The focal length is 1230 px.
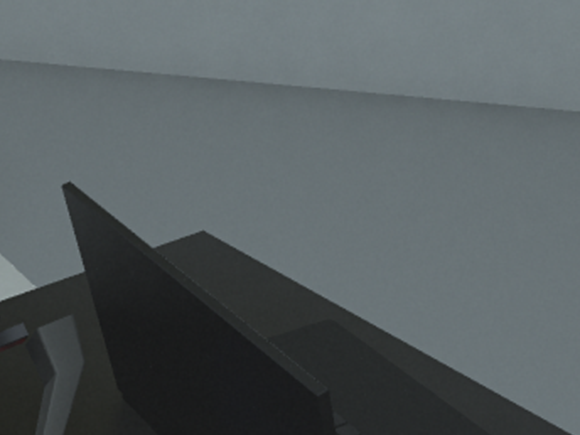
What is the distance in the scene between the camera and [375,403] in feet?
3.373

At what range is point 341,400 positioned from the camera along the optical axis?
1.030 metres

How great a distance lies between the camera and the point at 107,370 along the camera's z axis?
1076 millimetres

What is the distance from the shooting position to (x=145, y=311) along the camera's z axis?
88.4cm

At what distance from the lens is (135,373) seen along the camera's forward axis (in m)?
0.972

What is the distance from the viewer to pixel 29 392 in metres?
1.040

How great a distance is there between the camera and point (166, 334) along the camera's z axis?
0.868 m
